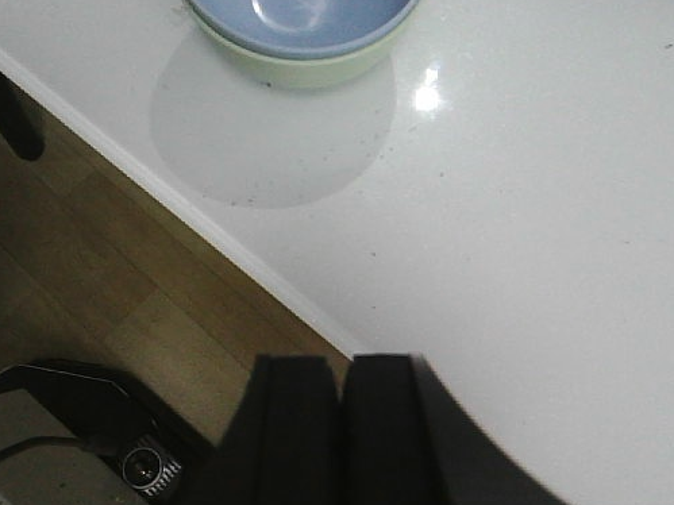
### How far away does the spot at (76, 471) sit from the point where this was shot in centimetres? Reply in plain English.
About 81.6 cm.

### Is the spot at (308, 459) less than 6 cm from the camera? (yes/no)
No

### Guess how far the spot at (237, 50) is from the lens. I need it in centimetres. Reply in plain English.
The spot at (237, 50) sits about 32.5 cm away.

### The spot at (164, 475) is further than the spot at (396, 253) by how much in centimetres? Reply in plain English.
Depth difference is 62.3 cm.

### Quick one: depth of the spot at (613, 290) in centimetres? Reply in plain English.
Roughly 35.2 cm from the viewpoint.

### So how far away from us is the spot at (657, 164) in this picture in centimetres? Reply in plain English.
The spot at (657, 164) sits about 37.8 cm away.

